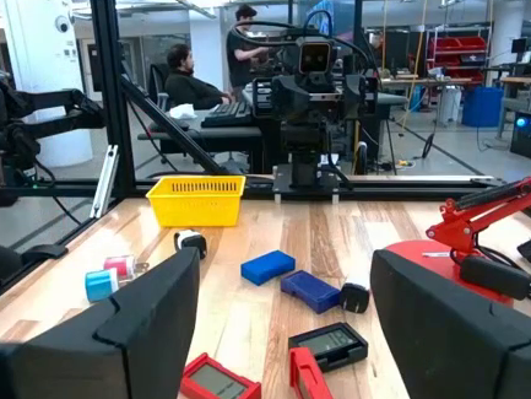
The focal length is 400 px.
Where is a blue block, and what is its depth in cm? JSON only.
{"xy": [264, 268], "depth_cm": 48.6}
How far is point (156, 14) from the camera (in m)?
4.168
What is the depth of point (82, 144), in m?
3.679
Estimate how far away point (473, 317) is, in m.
0.068
